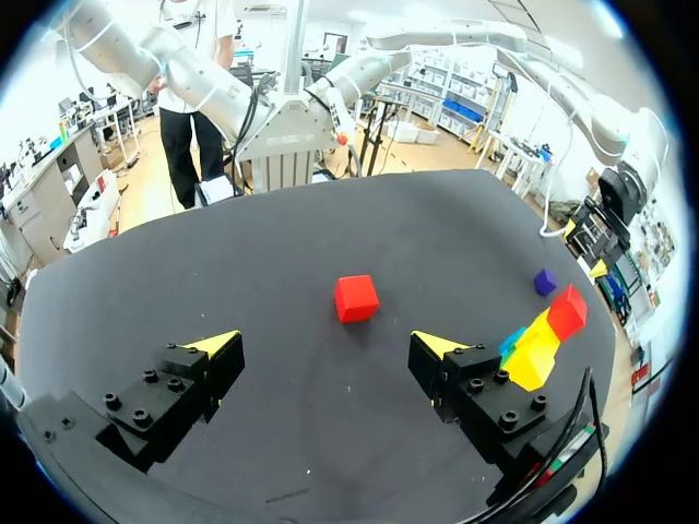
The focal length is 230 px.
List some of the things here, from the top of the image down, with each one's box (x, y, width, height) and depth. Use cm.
red cube: [334, 275, 45, 48], 18.9 cm
yellow block: [181, 330, 58, 27], 8.3 cm

